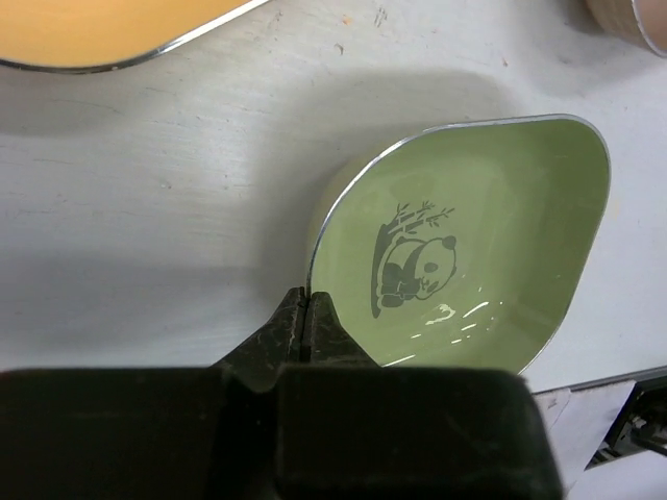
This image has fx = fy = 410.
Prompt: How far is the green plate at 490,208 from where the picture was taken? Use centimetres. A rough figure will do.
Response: 20 cm

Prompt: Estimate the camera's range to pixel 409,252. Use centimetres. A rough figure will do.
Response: 19 cm

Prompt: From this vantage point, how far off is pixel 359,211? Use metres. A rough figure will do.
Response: 0.17 m

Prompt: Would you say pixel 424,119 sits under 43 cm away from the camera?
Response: yes

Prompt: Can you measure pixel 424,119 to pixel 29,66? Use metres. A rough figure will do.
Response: 0.14 m

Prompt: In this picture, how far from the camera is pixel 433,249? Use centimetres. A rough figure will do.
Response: 20 cm

